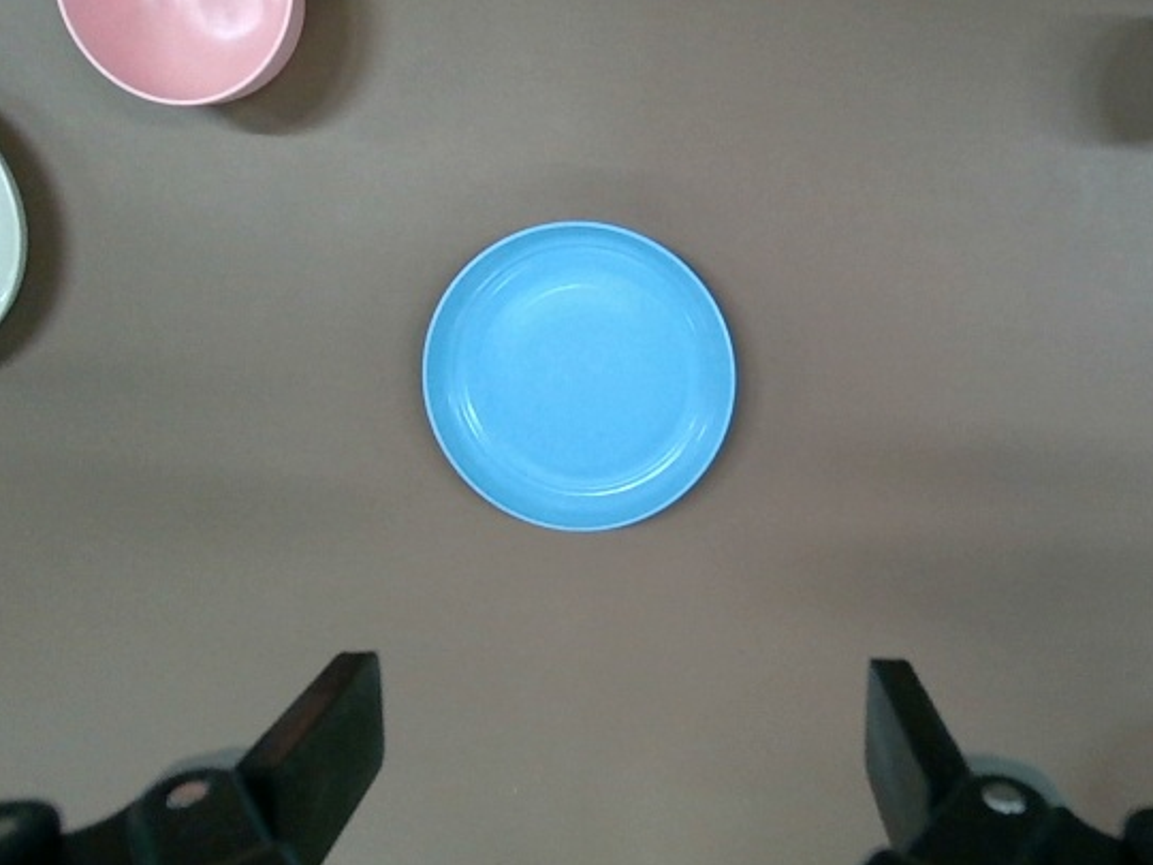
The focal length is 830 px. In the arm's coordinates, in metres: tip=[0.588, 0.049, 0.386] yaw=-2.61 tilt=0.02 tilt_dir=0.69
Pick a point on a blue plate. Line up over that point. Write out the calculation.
Blue plate: at (579, 351)
Going straight down, the gripper lands at: (677, 399)
Gap right in the image ≈ -0.063 m
Gap up in the image ≈ 0.031 m
Image right, in the arm's axes = (cos(yaw), sin(yaw)) = (cos(-2.61), sin(-2.61)) = (-0.862, -0.507)
Image up, in the arm's axes = (-sin(yaw), cos(yaw)) = (0.507, -0.862)
Move = gap right × image right + gap up × image up = -0.063 × (-0.862, -0.507) + 0.031 × (0.507, -0.862) = (0.070, 0.005) m
Goal = tip + move = (0.588, 0.049) + (0.070, 0.005) = (0.658, 0.054) m
Distance to move = √(0.070² + 0.005²) = 0.070 m
Lined up before the move (within 0.02 m)? 0.070 ≥ 0.02, so no
